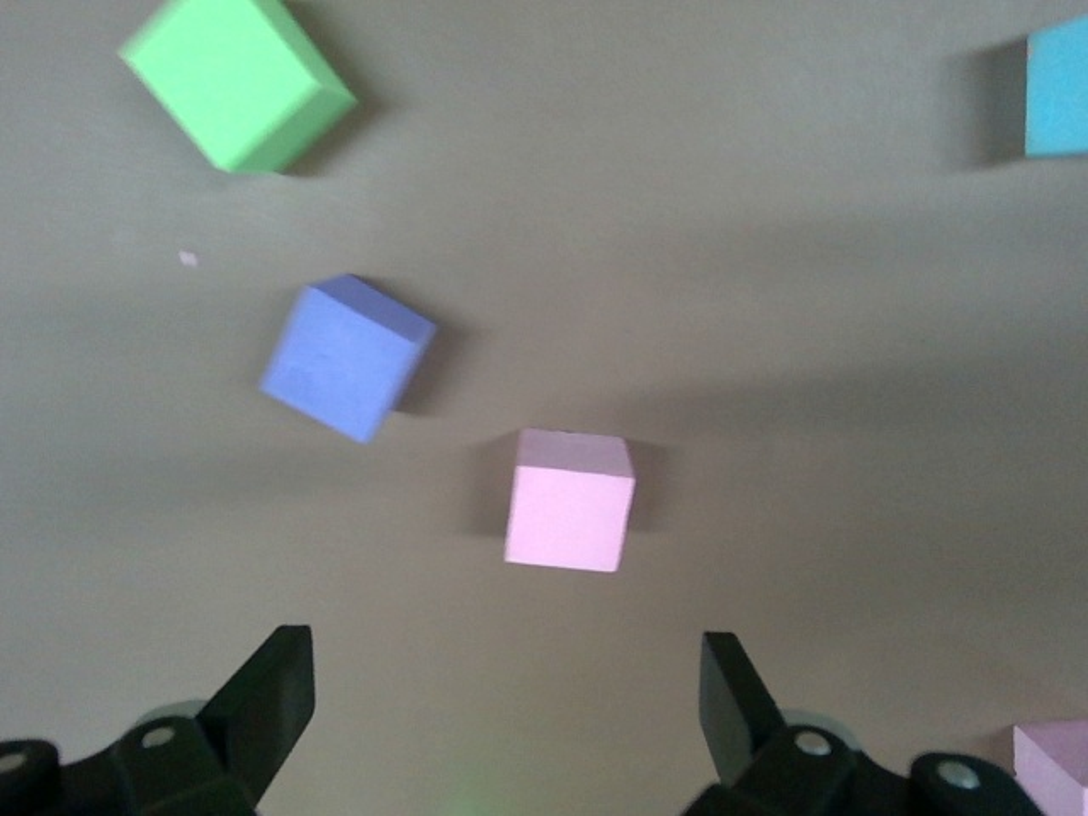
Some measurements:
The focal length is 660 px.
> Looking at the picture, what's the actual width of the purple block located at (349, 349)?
Around 0.064 m
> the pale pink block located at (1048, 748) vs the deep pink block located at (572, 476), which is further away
The pale pink block
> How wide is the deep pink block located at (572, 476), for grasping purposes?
Around 0.062 m
